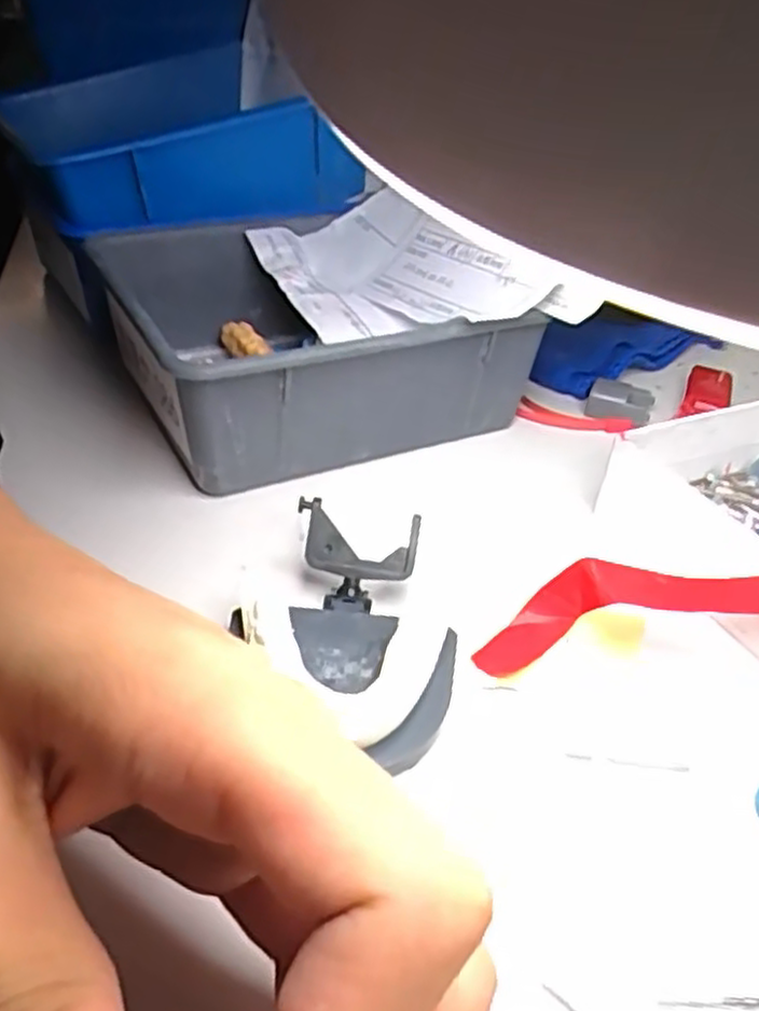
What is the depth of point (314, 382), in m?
0.340
